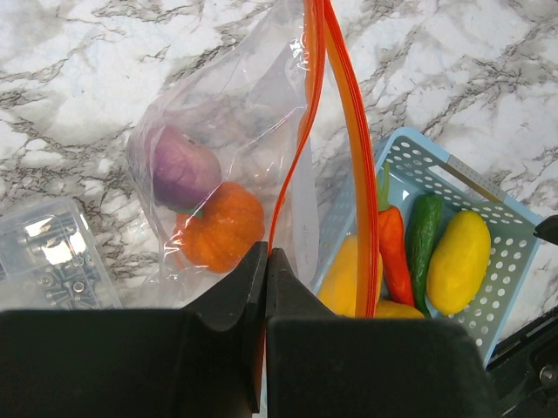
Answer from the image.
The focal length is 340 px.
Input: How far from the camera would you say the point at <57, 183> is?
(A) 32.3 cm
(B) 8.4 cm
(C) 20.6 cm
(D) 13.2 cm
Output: (A) 32.3 cm
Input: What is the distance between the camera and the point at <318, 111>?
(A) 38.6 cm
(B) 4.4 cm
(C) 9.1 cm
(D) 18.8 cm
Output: (A) 38.6 cm
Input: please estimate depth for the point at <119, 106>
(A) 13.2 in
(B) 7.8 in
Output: (A) 13.2 in
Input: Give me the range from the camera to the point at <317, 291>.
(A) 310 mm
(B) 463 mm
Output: (A) 310 mm
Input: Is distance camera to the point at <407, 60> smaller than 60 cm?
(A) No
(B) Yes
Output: (B) Yes
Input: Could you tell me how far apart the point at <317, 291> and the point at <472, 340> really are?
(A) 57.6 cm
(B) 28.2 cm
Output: (B) 28.2 cm
